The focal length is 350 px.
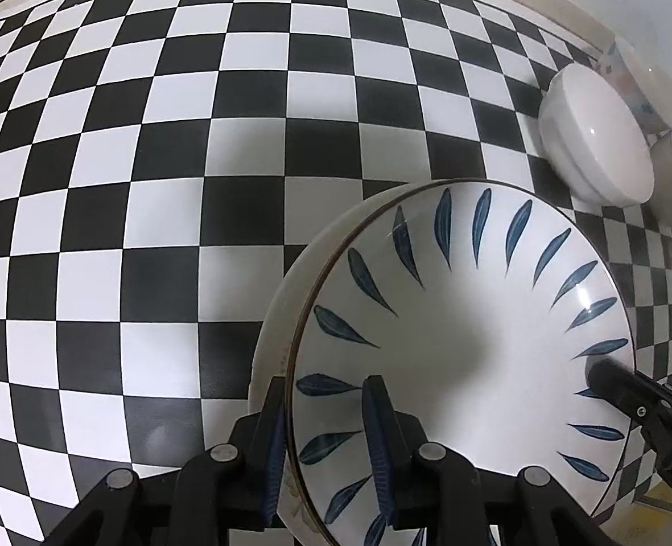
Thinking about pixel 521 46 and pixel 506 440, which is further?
pixel 521 46

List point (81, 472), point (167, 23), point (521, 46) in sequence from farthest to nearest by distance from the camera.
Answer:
point (521, 46), point (167, 23), point (81, 472)

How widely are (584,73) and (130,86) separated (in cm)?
32.1

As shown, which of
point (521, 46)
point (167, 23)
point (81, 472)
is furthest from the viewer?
point (521, 46)

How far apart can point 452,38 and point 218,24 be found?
17.9cm

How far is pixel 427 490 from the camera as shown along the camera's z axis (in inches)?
2.54

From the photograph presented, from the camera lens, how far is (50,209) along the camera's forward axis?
156mm

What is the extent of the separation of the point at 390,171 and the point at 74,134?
20.2 cm

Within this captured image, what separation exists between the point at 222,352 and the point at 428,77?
0.727 ft

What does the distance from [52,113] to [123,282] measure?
14.2cm

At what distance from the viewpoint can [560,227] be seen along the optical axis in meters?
0.15

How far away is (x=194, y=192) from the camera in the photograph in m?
0.17

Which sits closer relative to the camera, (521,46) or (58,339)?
(58,339)

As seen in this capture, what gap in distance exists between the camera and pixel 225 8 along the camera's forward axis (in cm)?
19.2

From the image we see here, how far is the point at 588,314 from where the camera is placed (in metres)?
0.16

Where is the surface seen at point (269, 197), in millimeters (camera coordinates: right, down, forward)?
(-35, -40, 182)

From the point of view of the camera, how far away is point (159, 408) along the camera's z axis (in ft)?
0.51

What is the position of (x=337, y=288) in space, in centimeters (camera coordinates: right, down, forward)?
(0.0, 0.6, 13.1)

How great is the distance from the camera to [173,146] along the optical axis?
17.5cm

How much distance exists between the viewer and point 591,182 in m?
0.20

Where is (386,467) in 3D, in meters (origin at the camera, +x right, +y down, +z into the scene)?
(0.012, 0.046, 0.074)

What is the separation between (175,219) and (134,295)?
0.151ft

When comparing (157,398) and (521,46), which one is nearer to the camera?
(157,398)
